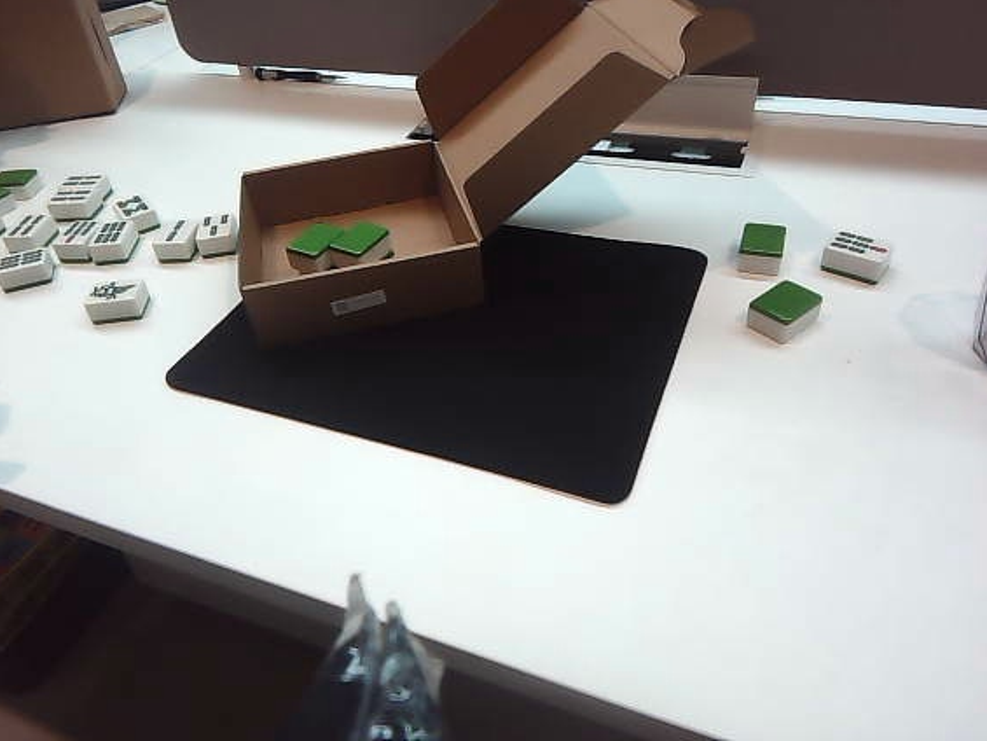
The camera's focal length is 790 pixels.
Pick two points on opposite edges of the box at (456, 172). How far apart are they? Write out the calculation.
Actual size ≈ 42.0 cm
Edges: (249, 316), (695, 6)
Apparent size = √((695 − 249)² + (316 − 6)²) = 543 px
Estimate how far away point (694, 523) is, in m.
0.47
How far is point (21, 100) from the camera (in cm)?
105.0
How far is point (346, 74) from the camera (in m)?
1.11
